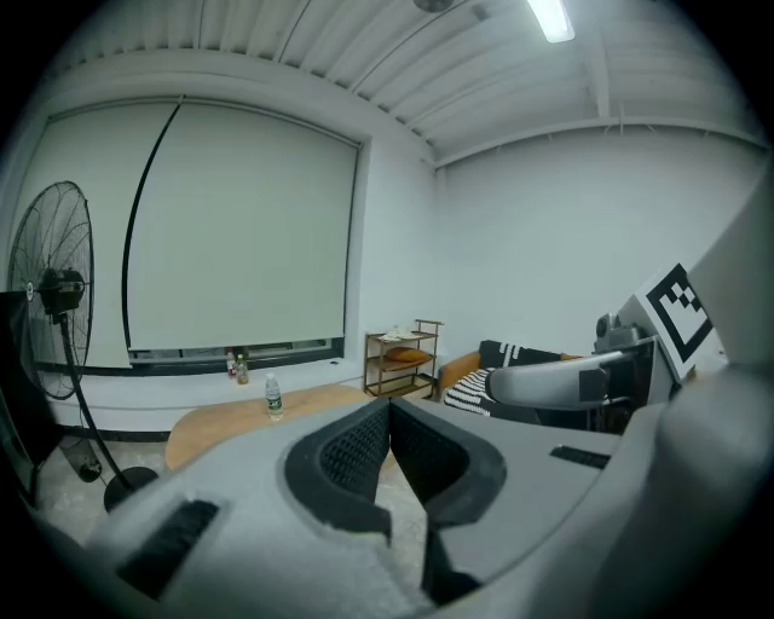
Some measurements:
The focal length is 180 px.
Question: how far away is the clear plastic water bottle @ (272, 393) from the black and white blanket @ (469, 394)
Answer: 126.4cm.

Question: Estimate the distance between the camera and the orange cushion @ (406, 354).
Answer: 167.1cm.

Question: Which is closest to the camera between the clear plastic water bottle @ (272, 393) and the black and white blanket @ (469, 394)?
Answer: The clear plastic water bottle.

